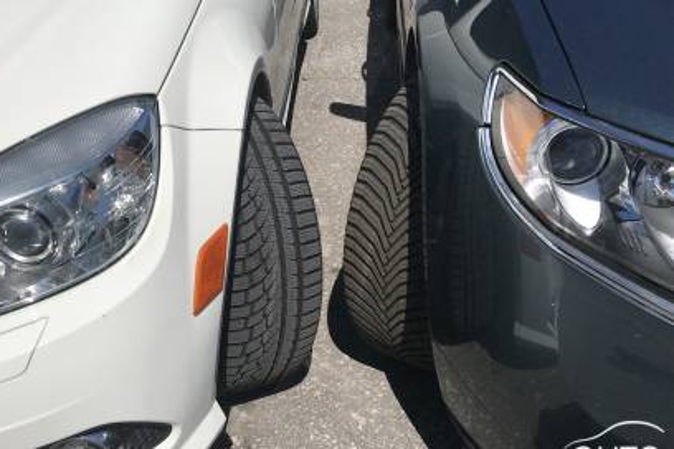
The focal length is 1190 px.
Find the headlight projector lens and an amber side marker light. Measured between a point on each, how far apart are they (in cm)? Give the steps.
Headlight projector lens: pixel (23, 235), depth: about 126.4 cm
Amber side marker light: pixel (210, 269), depth: about 136.4 cm
Offset across the image: about 19.5 cm
Depth offset = 136.4 - 126.4 = 10.0 cm
Distance = sqrt(offset across the image^2 + depth offset^2) = sqrt(19.5^2 + 10.0^2) = 21.9 cm
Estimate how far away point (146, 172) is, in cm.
130.9
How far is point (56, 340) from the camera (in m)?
1.233
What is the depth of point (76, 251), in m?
1.276
